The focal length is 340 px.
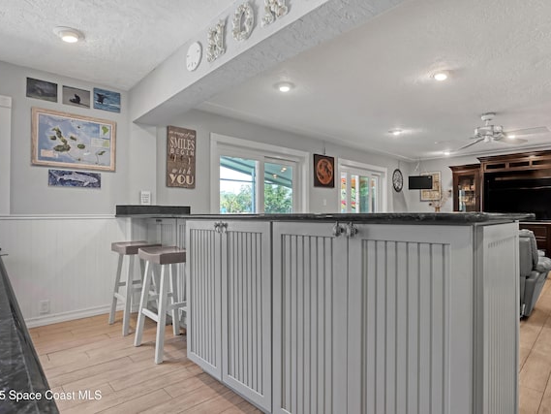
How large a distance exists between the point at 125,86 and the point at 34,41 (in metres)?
0.93

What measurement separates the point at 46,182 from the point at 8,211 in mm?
379

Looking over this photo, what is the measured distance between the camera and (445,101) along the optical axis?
12.4ft

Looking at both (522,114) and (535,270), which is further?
(522,114)

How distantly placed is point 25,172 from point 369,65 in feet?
10.3

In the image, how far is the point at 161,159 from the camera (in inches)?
148

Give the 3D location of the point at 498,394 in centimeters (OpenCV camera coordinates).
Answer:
(77, 64, 115)

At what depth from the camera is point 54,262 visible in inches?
124

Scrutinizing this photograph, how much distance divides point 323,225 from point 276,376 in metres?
0.75

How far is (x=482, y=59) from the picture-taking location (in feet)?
9.03

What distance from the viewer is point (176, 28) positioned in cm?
242

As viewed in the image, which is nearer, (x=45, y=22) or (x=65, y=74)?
(x=45, y=22)

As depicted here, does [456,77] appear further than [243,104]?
No

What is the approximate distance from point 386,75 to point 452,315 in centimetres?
265

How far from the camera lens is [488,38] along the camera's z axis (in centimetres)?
242

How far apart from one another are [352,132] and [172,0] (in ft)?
12.3

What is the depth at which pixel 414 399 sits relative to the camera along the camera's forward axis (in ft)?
3.54

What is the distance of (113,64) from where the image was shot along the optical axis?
2.96 meters

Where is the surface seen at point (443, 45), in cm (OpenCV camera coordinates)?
(127, -122, 252)

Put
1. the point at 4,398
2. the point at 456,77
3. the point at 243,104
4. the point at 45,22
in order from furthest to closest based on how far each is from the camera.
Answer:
the point at 243,104, the point at 456,77, the point at 45,22, the point at 4,398

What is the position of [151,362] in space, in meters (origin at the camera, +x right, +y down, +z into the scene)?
(-0.83, 1.04, 2.28)

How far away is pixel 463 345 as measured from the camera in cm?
98

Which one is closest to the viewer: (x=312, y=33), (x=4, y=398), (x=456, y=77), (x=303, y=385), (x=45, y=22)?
(x=4, y=398)
